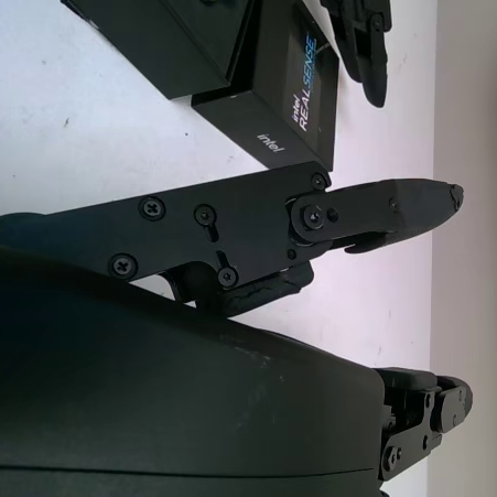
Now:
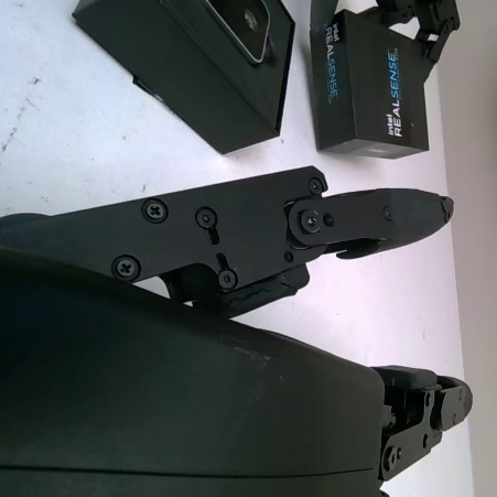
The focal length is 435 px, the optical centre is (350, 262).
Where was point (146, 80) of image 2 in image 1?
[77, 3]
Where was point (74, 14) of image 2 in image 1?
out of view
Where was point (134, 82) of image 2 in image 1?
[63, 1]
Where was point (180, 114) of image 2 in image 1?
[120, 46]
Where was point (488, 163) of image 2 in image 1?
[478, 149]
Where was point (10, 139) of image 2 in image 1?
out of view
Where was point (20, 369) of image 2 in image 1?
on the gripper
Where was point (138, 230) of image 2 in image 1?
on the gripper
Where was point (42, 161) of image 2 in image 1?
out of view
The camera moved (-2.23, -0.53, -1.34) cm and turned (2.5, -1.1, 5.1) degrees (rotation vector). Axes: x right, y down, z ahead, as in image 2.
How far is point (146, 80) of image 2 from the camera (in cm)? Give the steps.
Match in image 1: (77, 3)
Lens distortion: small
With the camera's turn undone = (77, 3) rotated by (-2.5, 1.1, -5.1) degrees = (74, 55)
Parallax in x = 74 - 146 = -72 px
Pixels from centre = 74 - 350 = -276 px
Depth = (focal length * move right - pixels from centre * move ahead) / parallax = (435 * (-2.23) - (-276) * (-1.34)) / (-72) = (-970.05 - 369.84) / (-72) = -1339.89 / (-72) = 18.6 cm
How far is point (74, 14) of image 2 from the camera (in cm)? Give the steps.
Match in image 1: out of view, so can't triangulate
Depth ≈ 15.7 cm
